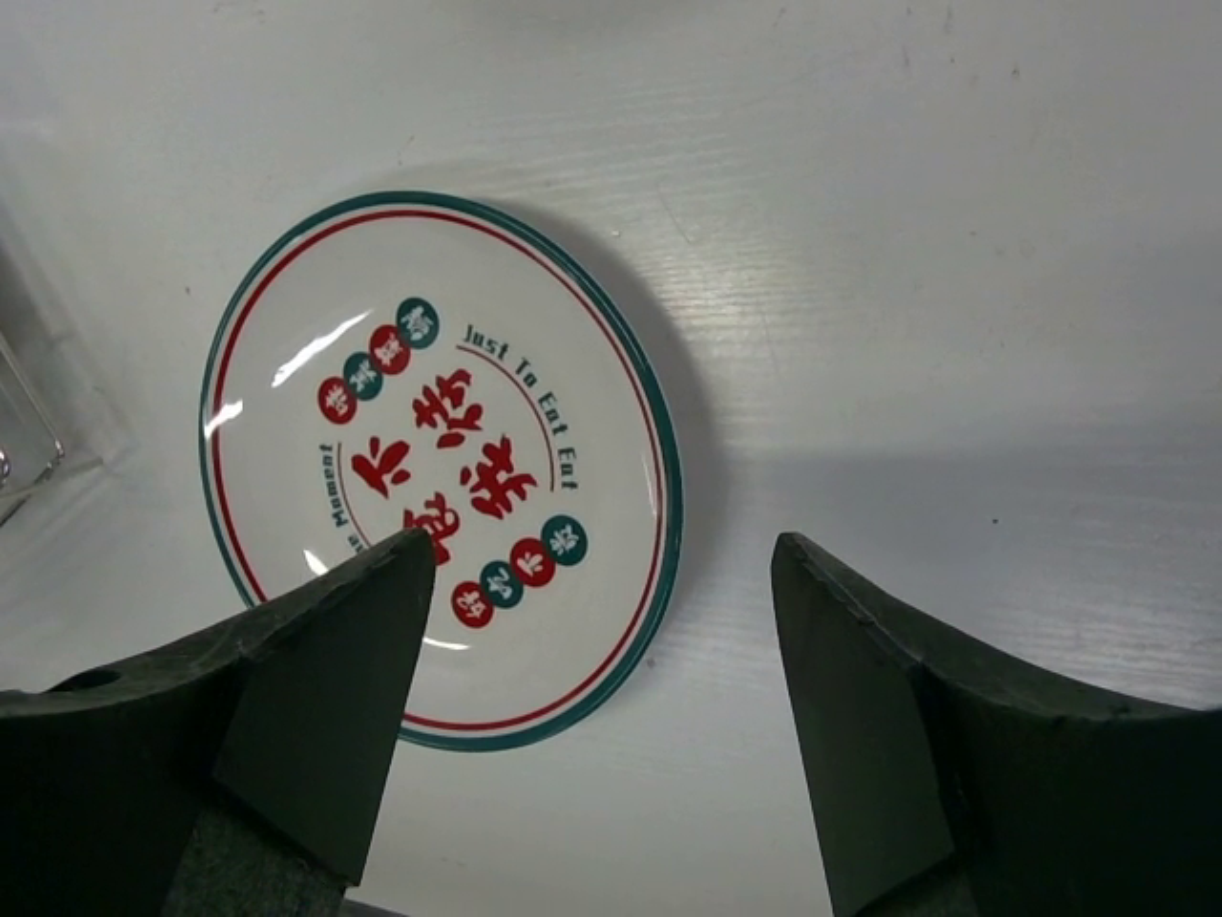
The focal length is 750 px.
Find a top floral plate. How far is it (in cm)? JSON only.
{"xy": [422, 367], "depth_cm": 27.1}
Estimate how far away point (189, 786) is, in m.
0.070
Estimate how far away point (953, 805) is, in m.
0.066
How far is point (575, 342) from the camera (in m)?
0.247
